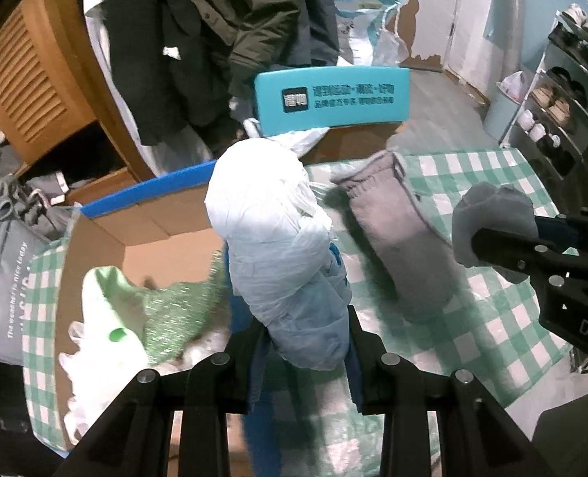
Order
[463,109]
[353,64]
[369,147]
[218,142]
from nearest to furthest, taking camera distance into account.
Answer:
[353,64]
[369,147]
[218,142]
[463,109]

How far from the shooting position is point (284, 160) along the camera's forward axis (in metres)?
0.083

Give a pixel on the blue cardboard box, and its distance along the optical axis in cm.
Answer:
(149,188), 23.9 cm

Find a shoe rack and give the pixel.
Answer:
(562, 106)

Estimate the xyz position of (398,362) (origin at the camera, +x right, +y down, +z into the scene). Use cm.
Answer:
(3.5, 4.2, 7.2)

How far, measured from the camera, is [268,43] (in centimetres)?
35.9

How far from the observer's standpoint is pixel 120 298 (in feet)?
0.571

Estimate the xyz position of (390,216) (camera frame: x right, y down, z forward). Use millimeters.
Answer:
(101, -24, 249)

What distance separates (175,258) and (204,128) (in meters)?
0.601

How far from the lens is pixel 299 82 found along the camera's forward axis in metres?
0.422

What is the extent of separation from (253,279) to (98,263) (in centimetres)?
31.5

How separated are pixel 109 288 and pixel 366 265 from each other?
286mm

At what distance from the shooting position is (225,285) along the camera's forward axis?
16.4 centimetres

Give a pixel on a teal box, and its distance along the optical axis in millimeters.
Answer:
(331, 98), 454 millimeters

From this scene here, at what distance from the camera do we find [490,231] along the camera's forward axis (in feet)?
0.340

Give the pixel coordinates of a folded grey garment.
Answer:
(399,233)

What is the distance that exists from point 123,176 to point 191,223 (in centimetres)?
58.1

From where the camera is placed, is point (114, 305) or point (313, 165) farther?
point (313, 165)

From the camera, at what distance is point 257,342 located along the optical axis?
0.088 meters

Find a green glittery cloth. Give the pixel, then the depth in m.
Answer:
[182, 315], 0.176 m

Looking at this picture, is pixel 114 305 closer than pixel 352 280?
Yes

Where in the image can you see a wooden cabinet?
[38,77]

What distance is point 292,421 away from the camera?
20.5cm
